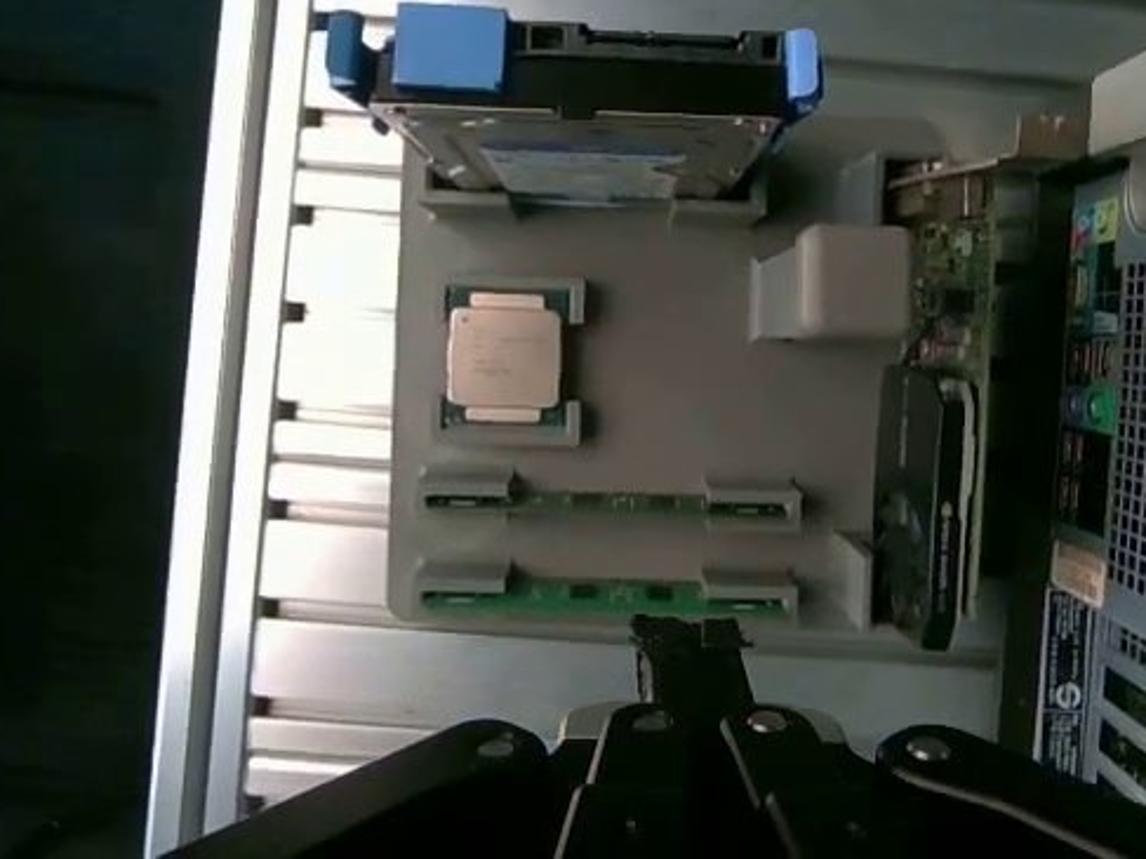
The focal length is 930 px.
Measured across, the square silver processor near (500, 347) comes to 4.3 cm.
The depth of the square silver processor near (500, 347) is 35.3 cm.
